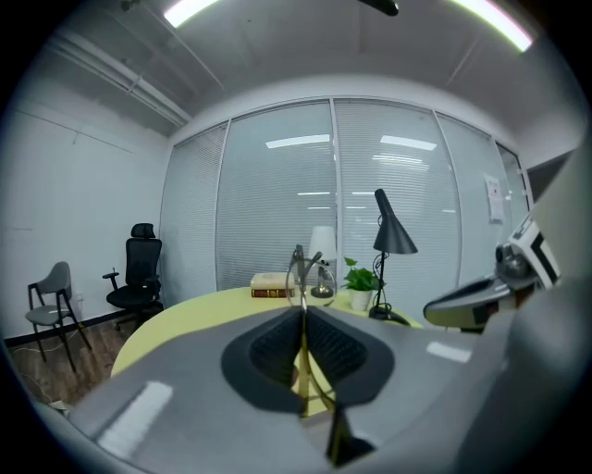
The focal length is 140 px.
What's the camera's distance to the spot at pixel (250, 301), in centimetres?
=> Around 62.1 cm.
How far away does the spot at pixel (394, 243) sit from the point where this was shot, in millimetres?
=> Its depth is about 369 mm.
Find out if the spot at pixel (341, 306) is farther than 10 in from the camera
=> Yes.
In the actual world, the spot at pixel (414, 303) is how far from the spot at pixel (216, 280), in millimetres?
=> It comes to 1722 mm.
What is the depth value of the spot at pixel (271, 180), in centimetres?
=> The camera is 109.9 cm from the spot at pixel (271, 180).
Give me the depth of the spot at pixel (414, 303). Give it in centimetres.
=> Roughly 84.9 cm from the viewpoint.
